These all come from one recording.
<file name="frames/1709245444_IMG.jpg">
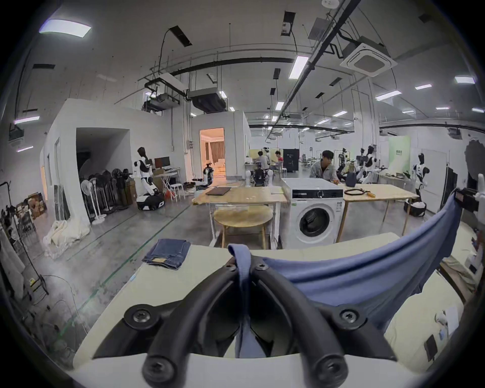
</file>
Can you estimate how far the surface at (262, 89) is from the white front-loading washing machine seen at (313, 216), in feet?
27.5 ft
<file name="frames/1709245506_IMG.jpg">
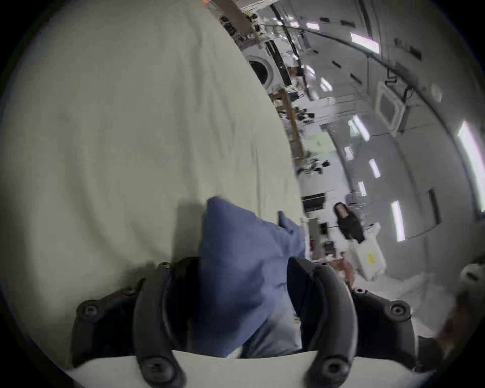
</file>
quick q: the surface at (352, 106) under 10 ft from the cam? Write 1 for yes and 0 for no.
0
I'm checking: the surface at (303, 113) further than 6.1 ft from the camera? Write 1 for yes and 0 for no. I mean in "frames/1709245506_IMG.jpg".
1
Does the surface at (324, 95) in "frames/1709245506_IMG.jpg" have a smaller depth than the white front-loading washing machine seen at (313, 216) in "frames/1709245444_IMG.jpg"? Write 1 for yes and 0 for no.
0
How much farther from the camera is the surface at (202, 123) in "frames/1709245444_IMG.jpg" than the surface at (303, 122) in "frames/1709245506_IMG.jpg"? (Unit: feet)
5.5 ft
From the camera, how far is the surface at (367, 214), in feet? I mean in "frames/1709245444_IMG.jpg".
7.8 ft
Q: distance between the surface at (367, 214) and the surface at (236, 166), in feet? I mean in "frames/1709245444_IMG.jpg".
16.7 ft
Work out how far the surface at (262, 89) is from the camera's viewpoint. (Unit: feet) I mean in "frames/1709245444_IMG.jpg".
22.6 ft
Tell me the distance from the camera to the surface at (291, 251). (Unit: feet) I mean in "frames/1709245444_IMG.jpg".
2.8 ft
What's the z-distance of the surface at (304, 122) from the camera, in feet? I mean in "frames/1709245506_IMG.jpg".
13.0 ft
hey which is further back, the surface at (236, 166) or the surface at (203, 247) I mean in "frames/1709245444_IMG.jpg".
The surface at (236, 166)
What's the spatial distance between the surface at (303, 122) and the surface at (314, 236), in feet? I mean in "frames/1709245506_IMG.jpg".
11.4 ft
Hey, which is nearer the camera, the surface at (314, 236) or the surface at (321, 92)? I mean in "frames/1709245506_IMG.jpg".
The surface at (314, 236)
